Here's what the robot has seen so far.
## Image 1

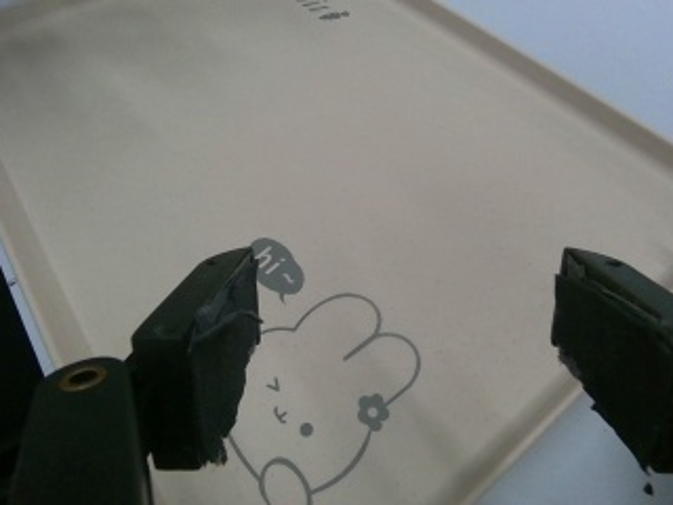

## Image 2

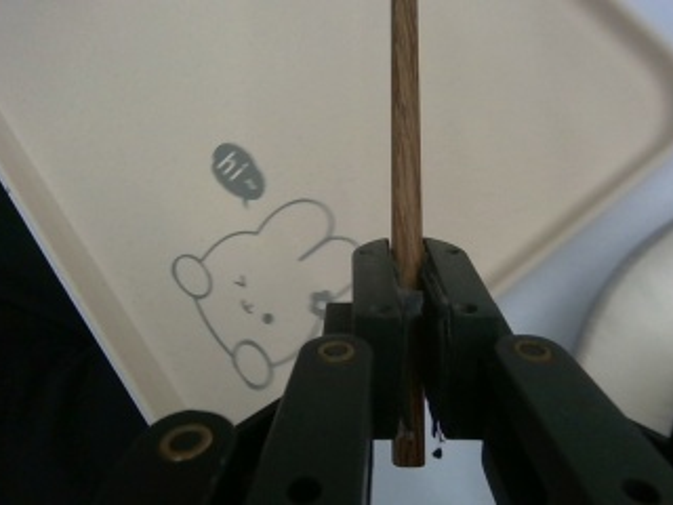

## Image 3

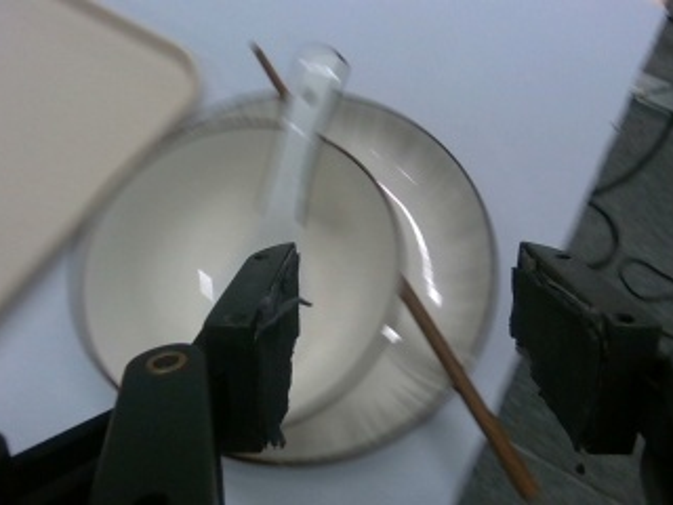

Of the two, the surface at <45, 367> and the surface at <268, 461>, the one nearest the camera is the surface at <268, 461>.
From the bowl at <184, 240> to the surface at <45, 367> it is 10.3 centimetres.
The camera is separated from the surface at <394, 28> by 30.8 centimetres.
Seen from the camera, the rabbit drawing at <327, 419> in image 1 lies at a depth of 16.1 centimetres.
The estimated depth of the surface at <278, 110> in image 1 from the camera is 25.5 centimetres.
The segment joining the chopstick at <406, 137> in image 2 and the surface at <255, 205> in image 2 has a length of 11.4 centimetres.
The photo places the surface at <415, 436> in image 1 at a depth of 15.6 centimetres.
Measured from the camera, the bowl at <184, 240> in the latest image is 18.9 centimetres away.
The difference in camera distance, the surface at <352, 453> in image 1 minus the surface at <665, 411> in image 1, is 9.0 centimetres.
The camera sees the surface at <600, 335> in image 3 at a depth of 6.8 centimetres.
